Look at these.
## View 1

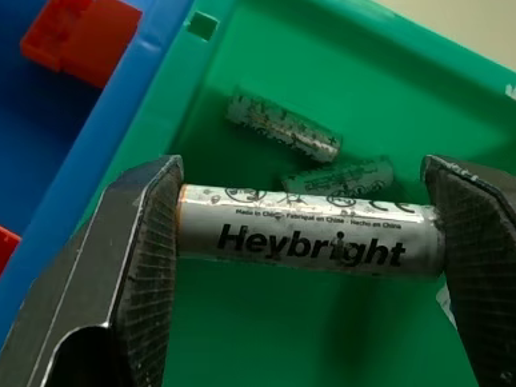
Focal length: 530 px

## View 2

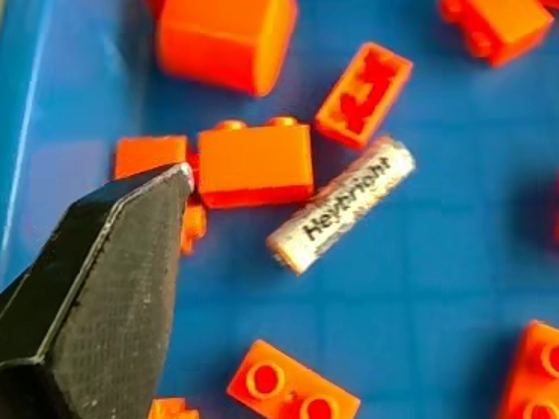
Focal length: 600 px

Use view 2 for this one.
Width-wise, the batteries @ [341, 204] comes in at 1.3 cm.
